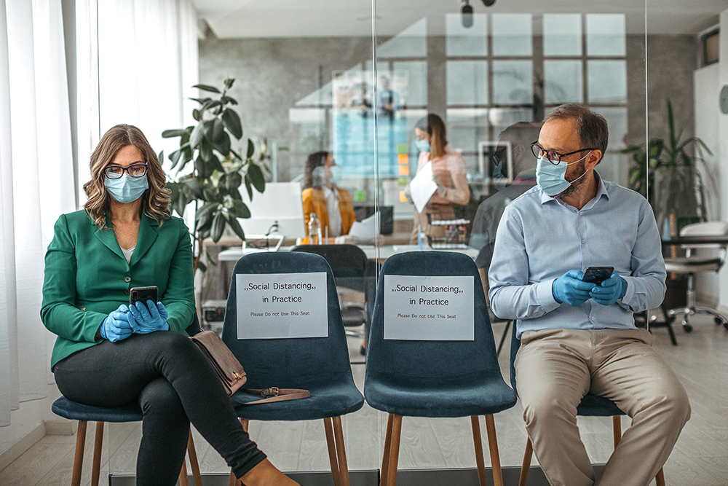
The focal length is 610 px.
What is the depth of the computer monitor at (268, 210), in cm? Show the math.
Opposite edges: (238, 219), (304, 219)
Real size ≈ 32.9 cm
Size in pixels = 304 - 238 = 66 px
Distance from the camera = focal length * real size / size in pixels = 610 * 32.9 / 66 = 304.1 cm
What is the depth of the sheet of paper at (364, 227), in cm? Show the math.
Opposite edges: (348, 234), (379, 221)
Real size ≈ 16.6 cm
Size in pixels = sqrt((379 - 348)^2 + (234 - 221)^2) = 34 px
Distance from the camera = focal length * real size / size in pixels = 610 * 16.6 / 34 = 297.8 cm
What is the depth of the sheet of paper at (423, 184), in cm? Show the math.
Opposite edges: (430, 160), (419, 213)
Real size ≈ 26.7 cm
Size in pixels = sqrt((430 - 419)^2 + (213 - 160)^2) = 54 px
Distance from the camera = focal length * real size / size in pixels = 610 * 26.7 / 54 = 301.6 cm
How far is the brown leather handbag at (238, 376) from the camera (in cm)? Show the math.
Opposite edges: (197, 333), (303, 398)
Real size ≈ 41.1 cm
Size in pixels = sqrt((303 - 197)^2 + (398 - 333)^2) = 124 px
Distance from the camera = focal length * real size / size in pixels = 610 * 41.1 / 124 = 202.2 cm
